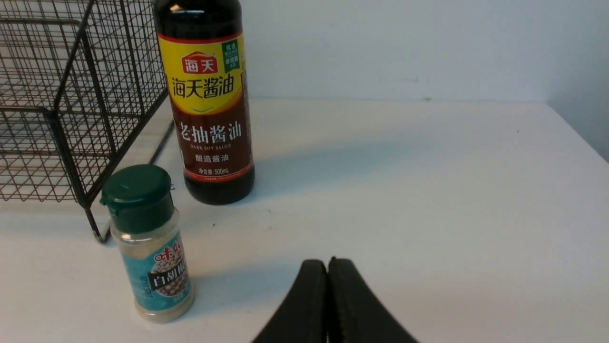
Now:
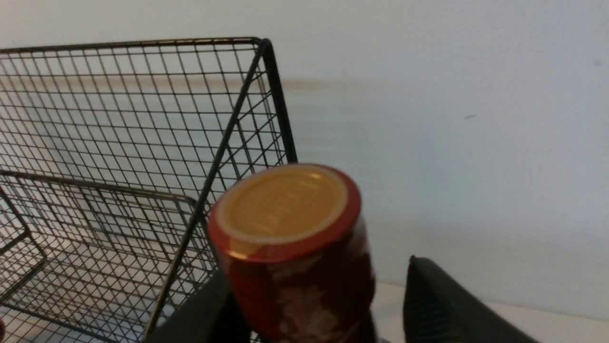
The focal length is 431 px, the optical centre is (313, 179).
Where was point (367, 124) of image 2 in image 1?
out of view
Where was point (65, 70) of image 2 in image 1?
out of view
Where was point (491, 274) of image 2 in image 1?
[276, 80]
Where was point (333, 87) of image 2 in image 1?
out of view
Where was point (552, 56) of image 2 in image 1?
out of view
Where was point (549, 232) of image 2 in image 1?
[303, 41]
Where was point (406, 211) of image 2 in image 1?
hidden
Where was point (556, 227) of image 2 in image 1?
[306, 36]
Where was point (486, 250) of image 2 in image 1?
[271, 61]
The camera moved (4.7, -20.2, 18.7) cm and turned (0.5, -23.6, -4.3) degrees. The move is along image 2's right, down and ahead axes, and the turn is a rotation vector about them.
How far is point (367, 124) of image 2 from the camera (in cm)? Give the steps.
In image 1: out of view, so can't triangulate
Estimated depth ≈ 31.2 cm
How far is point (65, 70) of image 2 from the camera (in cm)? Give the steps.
In image 1: out of view, so can't triangulate
Estimated depth ≈ 38.0 cm
